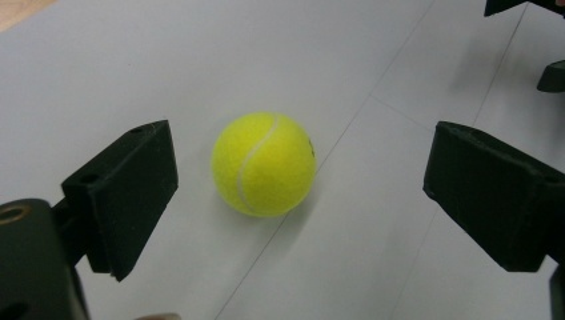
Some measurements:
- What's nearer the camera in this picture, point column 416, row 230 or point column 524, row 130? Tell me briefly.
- It looks like point column 416, row 230 is nearer.
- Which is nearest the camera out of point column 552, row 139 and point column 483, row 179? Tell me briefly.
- Closer: point column 483, row 179
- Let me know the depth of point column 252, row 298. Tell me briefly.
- 18.2 centimeters from the camera.
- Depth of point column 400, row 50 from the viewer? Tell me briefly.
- Around 29.8 centimeters.
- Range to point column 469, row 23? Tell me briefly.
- It's about 33.1 centimeters away.
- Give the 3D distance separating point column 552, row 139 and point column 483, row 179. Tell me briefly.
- That's roughly 27.7 centimeters.
